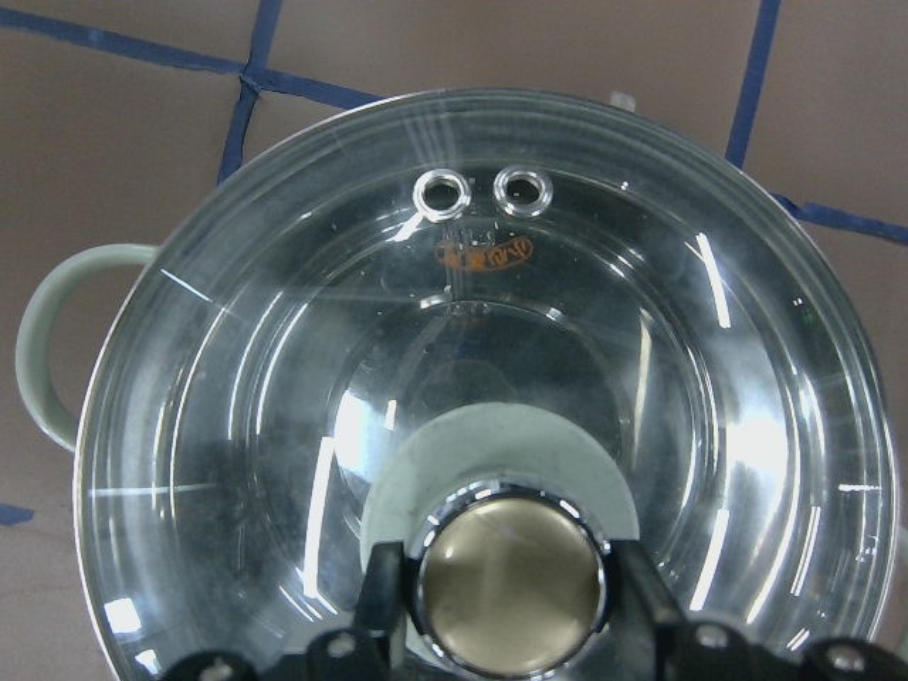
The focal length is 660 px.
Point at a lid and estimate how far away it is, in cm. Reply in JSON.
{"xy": [480, 266], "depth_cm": 20.8}
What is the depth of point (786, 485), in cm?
20.2
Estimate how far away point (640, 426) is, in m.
0.215
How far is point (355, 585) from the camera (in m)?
0.207
